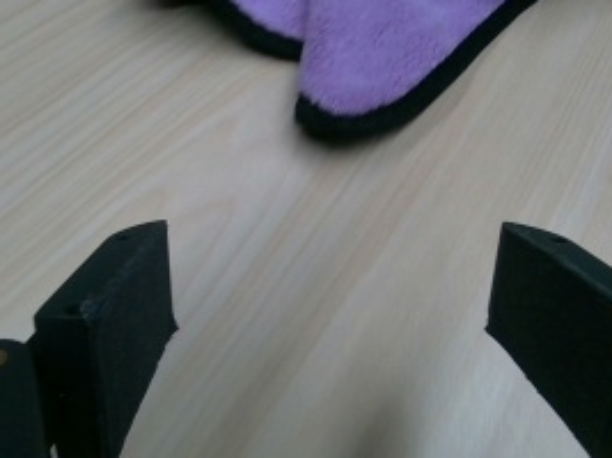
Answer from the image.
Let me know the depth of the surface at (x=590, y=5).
It's about 23.7 centimetres away.
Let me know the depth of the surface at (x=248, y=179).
It's about 17.1 centimetres away.
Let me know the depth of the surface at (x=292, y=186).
It's about 17.0 centimetres away.
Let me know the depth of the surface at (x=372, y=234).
It's about 16.2 centimetres away.
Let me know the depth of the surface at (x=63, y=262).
It's about 15.0 centimetres away.
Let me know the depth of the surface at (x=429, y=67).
It's about 19.0 centimetres away.
